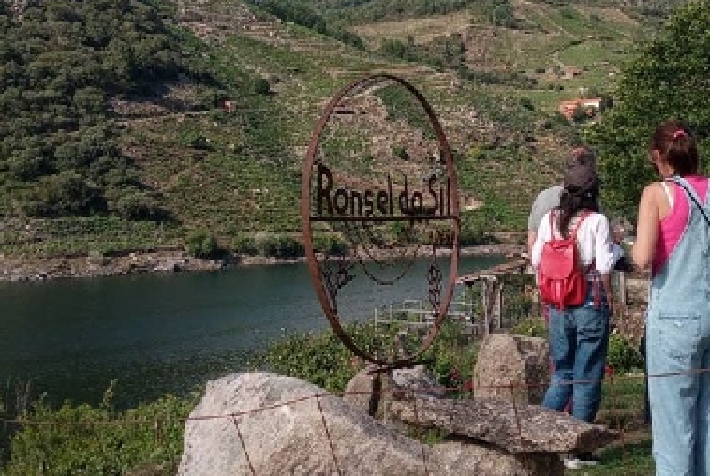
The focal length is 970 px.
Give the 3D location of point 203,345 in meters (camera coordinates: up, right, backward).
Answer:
(-3.29, -4.65, -29.94)

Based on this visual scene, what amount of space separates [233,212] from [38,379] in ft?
89.9

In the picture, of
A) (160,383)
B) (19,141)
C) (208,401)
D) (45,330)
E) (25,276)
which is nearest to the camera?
(208,401)

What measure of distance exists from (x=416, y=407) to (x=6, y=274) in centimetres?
4314

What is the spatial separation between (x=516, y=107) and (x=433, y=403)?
70809 mm

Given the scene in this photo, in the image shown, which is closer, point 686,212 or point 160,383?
point 686,212

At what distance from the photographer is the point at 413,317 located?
952 inches

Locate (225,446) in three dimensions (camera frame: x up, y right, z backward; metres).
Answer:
(-1.05, -0.65, -4.95)

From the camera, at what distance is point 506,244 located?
144ft

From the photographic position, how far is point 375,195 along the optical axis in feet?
15.3

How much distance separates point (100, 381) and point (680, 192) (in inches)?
935

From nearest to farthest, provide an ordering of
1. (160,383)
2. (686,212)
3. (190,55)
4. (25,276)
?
(686,212) → (160,383) → (25,276) → (190,55)

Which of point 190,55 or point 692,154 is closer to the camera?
point 692,154

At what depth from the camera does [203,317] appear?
34560 millimetres

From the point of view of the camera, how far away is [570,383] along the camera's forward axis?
16.3ft

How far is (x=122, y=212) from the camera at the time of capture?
51.8 m

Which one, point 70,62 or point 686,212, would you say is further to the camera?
point 70,62

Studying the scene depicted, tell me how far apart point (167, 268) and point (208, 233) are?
332 centimetres

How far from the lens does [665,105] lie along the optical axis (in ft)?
86.2

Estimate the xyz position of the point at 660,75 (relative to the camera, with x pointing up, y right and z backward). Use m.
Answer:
(4.50, 8.48, -26.82)

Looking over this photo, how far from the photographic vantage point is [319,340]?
20711 millimetres

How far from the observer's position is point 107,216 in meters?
51.5

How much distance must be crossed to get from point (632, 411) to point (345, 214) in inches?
149
